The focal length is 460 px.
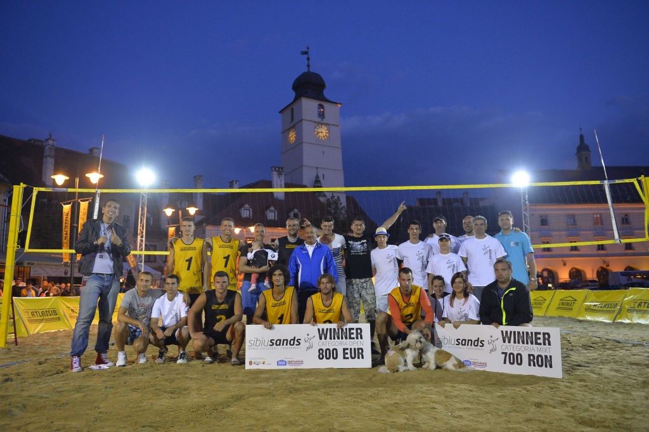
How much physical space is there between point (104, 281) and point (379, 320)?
3.34 m

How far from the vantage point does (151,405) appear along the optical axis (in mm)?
3805

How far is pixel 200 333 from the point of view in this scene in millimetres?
5699

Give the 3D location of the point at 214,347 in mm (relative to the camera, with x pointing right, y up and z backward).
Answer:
(-1417, -1699, -5934)

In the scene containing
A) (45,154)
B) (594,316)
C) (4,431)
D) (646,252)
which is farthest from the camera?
(646,252)

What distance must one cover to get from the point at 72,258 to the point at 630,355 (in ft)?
40.5

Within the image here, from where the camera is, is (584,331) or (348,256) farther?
(584,331)

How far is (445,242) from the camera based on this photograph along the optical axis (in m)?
6.30

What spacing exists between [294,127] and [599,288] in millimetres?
42339

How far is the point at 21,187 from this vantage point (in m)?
7.30

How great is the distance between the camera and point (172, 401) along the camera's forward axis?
3.91m

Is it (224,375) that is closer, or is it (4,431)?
(4,431)

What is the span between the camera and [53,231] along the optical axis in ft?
75.2

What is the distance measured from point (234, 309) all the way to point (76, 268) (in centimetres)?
2572

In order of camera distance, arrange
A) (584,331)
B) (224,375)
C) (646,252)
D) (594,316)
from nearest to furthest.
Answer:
(224,375), (584,331), (594,316), (646,252)

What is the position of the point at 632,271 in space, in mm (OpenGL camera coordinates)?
(16603, -3009, -24844)

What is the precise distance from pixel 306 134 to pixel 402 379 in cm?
5337

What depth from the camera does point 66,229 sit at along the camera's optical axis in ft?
47.4

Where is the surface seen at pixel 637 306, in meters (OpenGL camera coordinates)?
(7.39, -2.14, -10.86)

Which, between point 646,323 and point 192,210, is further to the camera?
point 192,210

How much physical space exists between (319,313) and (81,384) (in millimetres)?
2632

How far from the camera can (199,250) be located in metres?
6.20

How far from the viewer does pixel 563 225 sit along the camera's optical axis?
36781 millimetres
